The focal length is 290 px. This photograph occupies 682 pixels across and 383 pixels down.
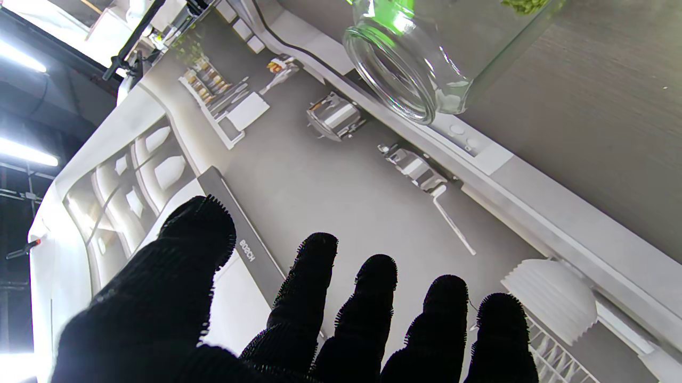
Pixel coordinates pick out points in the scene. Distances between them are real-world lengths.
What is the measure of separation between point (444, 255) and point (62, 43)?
4.58 m

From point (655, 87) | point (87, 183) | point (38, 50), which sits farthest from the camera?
point (38, 50)

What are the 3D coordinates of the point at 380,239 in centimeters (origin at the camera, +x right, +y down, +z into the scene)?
(8.3, 6.4, 51.5)

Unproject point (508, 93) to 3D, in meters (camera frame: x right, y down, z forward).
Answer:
(0.225, -0.142, 0.373)

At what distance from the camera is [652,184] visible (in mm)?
297

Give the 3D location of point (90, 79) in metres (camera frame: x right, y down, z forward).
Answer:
(-2.982, -1.526, 3.537)

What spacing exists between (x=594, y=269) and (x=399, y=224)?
27.0 centimetres

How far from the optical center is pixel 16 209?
2.75 metres

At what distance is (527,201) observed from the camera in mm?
445

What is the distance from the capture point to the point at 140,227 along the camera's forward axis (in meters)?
0.78

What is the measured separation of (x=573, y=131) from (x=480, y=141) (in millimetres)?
183

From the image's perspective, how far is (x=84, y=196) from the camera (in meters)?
0.94

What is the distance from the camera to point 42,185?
3069mm

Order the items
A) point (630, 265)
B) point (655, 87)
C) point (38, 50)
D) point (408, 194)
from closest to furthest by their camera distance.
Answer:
point (655, 87), point (630, 265), point (408, 194), point (38, 50)

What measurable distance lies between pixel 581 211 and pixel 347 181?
375mm

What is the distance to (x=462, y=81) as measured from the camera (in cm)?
18.9

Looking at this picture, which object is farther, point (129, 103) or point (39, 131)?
point (39, 131)

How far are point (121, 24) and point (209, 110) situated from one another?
302.5 cm

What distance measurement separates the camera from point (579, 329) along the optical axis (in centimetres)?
36.5

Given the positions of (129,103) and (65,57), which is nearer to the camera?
(129,103)

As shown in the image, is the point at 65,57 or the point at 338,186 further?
the point at 65,57

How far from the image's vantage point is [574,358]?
35.9cm

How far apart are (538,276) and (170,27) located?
8.335ft
